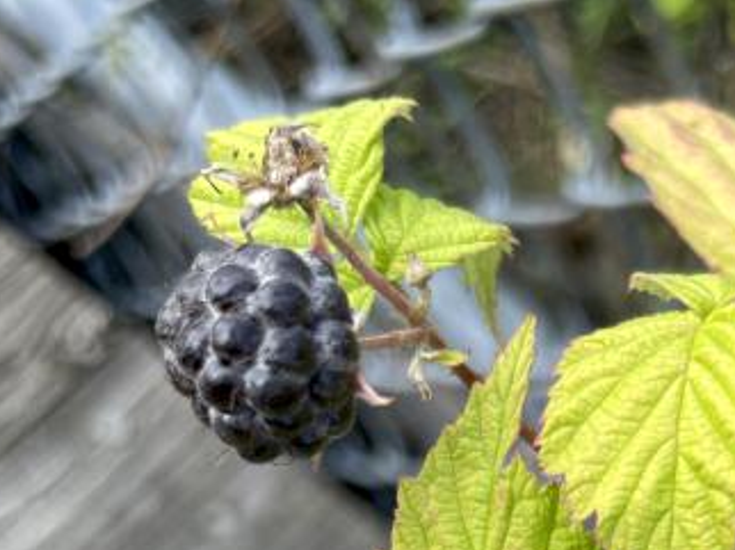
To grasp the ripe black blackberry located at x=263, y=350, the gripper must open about 1.2 centimetres.
